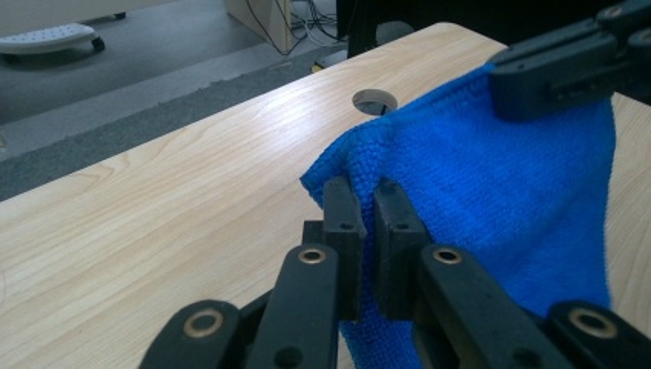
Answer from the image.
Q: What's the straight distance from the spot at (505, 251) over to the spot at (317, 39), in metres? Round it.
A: My estimate is 1.75 metres.
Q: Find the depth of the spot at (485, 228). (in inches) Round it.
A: The spot at (485, 228) sits about 4 inches away.
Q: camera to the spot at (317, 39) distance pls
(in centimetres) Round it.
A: Depth: 168 centimetres.
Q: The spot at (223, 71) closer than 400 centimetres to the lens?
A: Yes.
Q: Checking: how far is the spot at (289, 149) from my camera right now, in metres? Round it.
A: I'd say 0.31 metres.
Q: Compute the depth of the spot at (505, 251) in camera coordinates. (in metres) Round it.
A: The camera is 0.11 metres from the spot at (505, 251).
